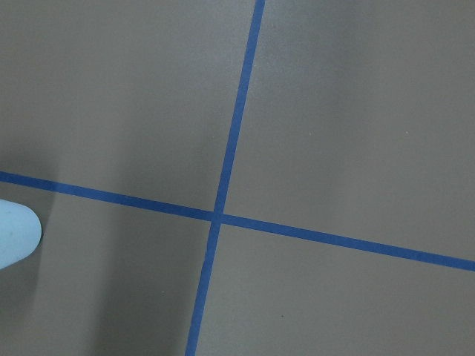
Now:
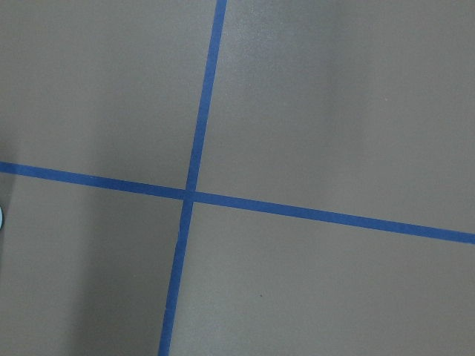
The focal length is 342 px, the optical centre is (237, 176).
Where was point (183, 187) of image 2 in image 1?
[212, 209]
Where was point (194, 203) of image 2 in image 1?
[222, 225]
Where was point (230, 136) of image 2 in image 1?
[257, 163]
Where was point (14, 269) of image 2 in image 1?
[49, 281]
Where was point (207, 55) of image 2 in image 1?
[238, 86]
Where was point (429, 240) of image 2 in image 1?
[445, 269]
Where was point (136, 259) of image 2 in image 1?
[164, 276]
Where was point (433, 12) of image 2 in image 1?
[452, 51]
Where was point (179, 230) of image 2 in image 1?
[206, 250]
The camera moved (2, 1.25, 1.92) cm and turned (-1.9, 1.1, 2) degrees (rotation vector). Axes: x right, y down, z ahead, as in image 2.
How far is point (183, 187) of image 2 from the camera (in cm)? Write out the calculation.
Same point in image 1: (212, 209)
Lens distortion: small
Without the rotation = (212, 209) rotated by (1.9, -1.1, -2) degrees = (206, 199)
Shift in x = 206 - 183 = 23 px
Pixels from centre = 206 - 237 = -31 px
Depth = (focal length * move right - pixels from centre * move ahead) / shift = (342 * 2 - (-31) * 1.92) / 23 = (684 - (-59.52)) / 23 = 743.52 / 23 = 32.3 cm
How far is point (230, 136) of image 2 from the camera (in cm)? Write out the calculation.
Same point in image 1: (257, 163)
Lens distortion: small
Without the rotation = (257, 163) rotated by (1.9, -1.1, -2) degrees = (250, 151)
Shift in x = 250 - 230 = 20 px
Pixels from centre = 250 - 237 = 13 px
Depth = (focal length * move right - pixels from centre * move ahead) / shift = (342 * 2 - 13 * 1.92) / 20 = (684 - 24.96) / 20 = 659.04 / 20 = 33.0 cm
